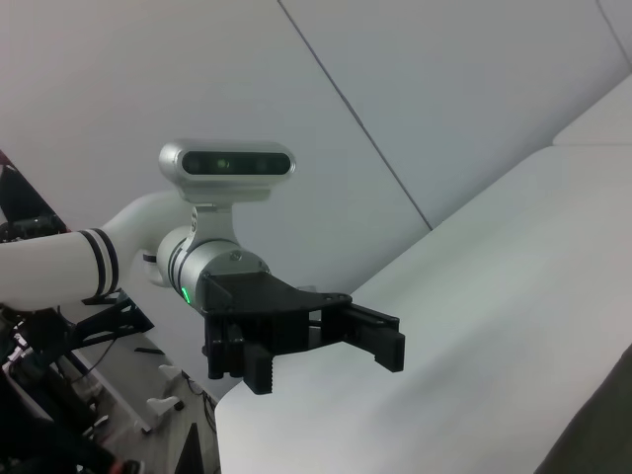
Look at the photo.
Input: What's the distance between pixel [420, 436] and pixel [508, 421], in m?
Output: Estimated: 0.077m.
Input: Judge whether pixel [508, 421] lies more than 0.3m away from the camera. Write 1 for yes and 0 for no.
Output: 1
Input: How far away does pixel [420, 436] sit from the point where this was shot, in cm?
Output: It's roughly 47.9cm from the lens.
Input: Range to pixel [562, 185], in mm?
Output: Close to 699mm.
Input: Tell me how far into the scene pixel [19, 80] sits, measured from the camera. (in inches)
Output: Its depth is about 29.6in.
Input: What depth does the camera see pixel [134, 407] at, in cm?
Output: Roughly 247.6cm.
